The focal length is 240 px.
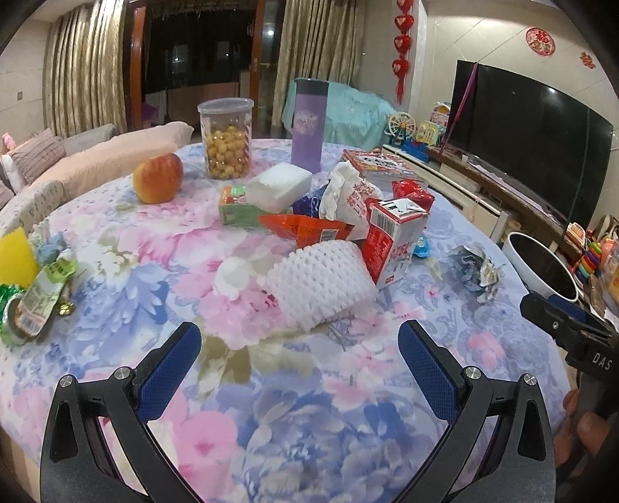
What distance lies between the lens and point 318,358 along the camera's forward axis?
169mm

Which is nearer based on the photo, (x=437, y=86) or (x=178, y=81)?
(x=437, y=86)

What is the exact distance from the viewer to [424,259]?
10.59 inches

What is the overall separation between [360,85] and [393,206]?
2919 millimetres

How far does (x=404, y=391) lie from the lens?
14.4cm

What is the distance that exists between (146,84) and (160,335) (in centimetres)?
387.3

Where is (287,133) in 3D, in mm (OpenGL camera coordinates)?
(-112, 1286, -2311)

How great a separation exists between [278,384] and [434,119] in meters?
2.156

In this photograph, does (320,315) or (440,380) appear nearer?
(440,380)

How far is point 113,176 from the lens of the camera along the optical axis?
114.5cm

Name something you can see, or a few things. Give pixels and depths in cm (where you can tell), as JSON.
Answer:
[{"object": "orange wrapper", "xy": [310, 228], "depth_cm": 20.9}, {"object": "white foam net sleeve", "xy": [321, 281]}, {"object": "white crumpled bag", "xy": [348, 197], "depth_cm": 20.3}, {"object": "flowered tablecloth", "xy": [294, 418], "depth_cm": 13.0}, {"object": "apple", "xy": [158, 183], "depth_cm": 31.1}, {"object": "purple flask", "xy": [308, 124], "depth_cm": 40.4}]

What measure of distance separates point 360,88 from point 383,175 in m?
2.625

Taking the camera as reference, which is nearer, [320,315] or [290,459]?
[290,459]

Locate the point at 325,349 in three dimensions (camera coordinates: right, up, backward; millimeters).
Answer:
(21, -74, -174)

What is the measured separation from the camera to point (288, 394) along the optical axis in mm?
145

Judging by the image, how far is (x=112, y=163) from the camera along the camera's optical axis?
3.581 ft

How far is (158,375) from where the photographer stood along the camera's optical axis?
6.7 cm

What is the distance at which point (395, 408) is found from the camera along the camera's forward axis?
0.440 ft
